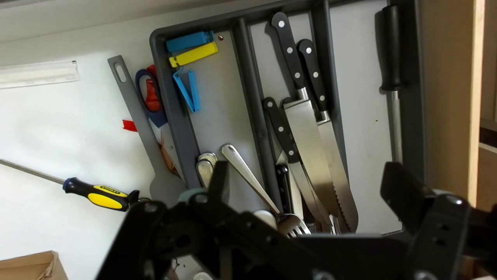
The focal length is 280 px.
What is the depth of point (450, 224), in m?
0.093
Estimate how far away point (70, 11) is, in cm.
33.7
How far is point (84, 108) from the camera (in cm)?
40.1
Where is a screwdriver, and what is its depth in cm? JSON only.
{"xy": [102, 194], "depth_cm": 41.3}
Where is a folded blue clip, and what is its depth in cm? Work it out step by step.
Pixel: (186, 42)
Opposite edges: (166, 47), (213, 35)
Span in the image = √((213 - 166)² + (47 - 35)²) = 49 px
True span ≈ 6.1 cm
Depth = focal length · true span / span in the image = 280 · 6.1 / 49 = 34.9 cm
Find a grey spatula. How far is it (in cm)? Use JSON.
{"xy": [135, 104], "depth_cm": 39.0}
